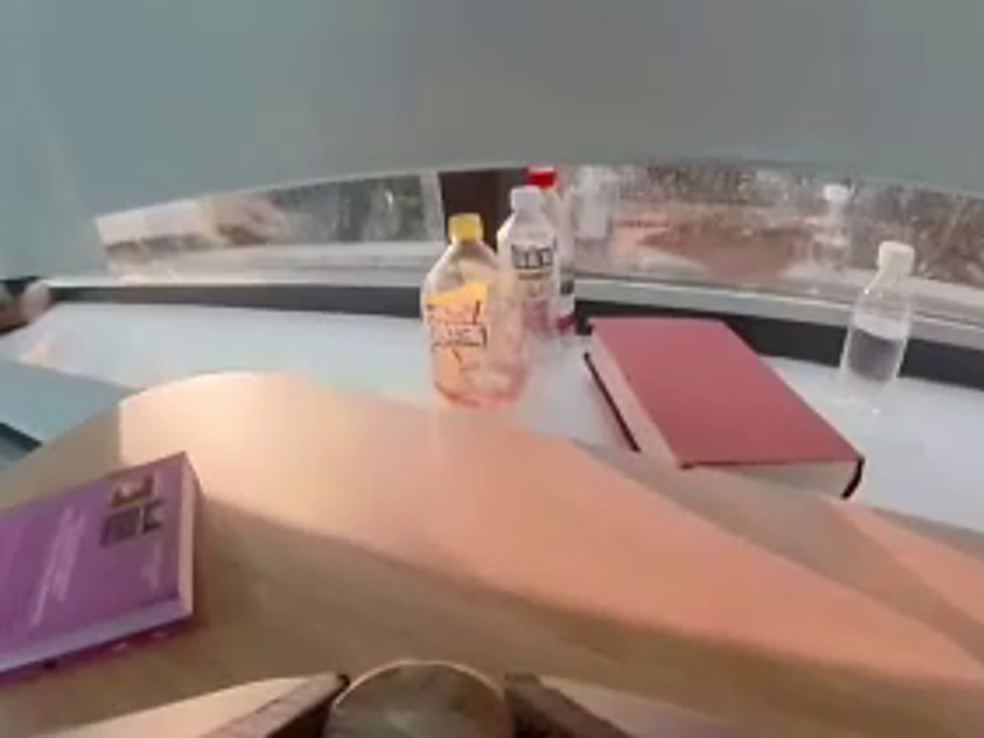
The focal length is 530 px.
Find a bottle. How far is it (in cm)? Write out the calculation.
Position in the image: (470, 313)
Edge pixels: (426, 317), (513, 303)
Span in the image = √((513 − 426)² + (317 − 303)²) = 88 px
True span ≈ 8.7 cm
Depth = focal length × true span / span in the image = 530 × 8.7 / 88 = 52.4 cm
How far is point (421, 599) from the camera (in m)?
0.297
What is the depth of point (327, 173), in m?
0.631
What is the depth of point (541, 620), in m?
0.274
